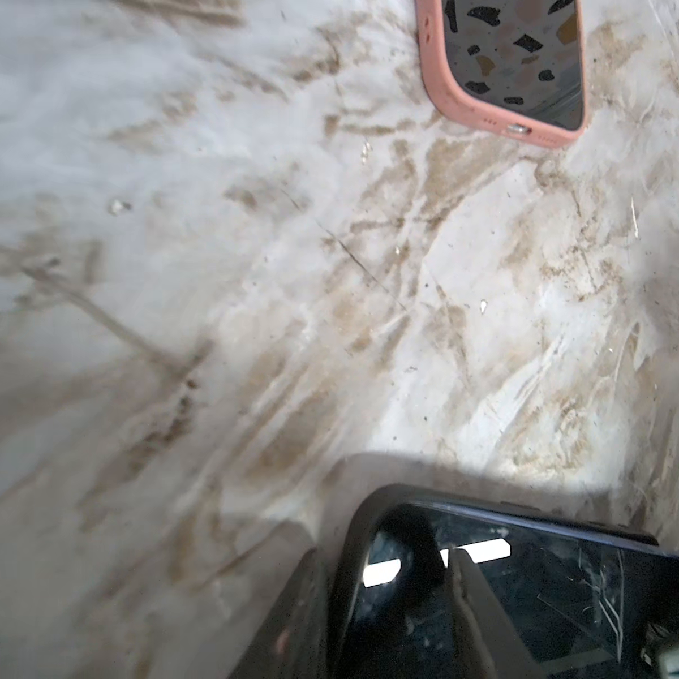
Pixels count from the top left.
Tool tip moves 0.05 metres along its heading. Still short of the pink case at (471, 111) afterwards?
Yes.
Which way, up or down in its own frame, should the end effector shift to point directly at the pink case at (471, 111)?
Up.
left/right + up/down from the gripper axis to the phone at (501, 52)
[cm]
Right by 3.9 centimetres / up by 11.6 centimetres.
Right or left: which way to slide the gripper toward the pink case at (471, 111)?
Right.
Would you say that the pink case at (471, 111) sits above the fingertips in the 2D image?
Yes.
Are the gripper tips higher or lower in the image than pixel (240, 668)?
Higher.
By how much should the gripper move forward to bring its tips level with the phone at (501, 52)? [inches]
Around 3.8 inches.
